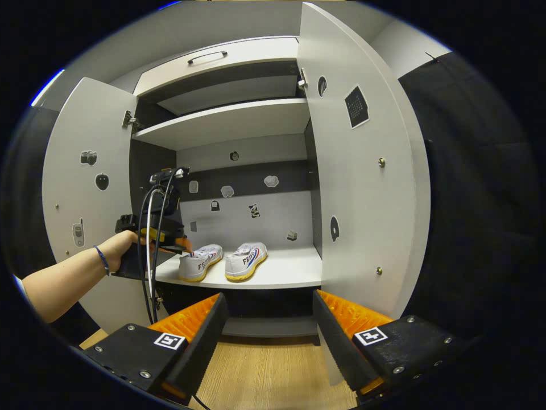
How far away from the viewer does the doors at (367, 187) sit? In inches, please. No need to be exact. Approximately 6 in.
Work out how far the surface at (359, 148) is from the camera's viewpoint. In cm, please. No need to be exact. It's roughly 16 cm from the lens.
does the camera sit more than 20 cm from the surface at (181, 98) yep
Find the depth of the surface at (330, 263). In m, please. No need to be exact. Roughly 0.30 m from the viewpoint.
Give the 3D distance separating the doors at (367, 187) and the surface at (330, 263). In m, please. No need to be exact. Somewhere around 0.21 m.
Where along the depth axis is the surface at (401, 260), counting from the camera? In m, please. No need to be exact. 0.10 m, roughly.
